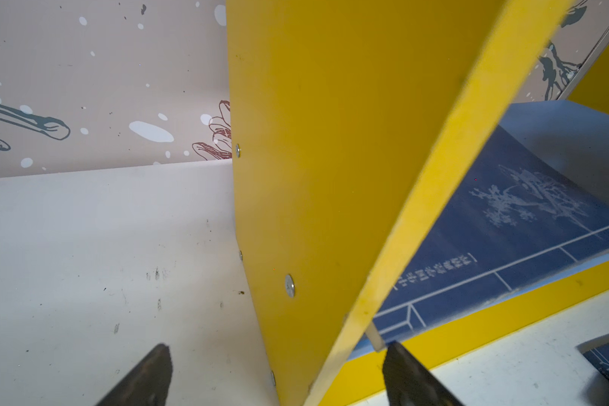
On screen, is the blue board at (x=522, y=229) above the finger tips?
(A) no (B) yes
(B) yes
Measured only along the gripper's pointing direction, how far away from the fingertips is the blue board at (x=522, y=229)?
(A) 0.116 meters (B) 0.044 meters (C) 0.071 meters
(C) 0.071 meters
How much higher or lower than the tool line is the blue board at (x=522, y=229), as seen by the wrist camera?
Up 0.007 meters.
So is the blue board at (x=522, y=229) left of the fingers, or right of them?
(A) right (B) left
(A) right
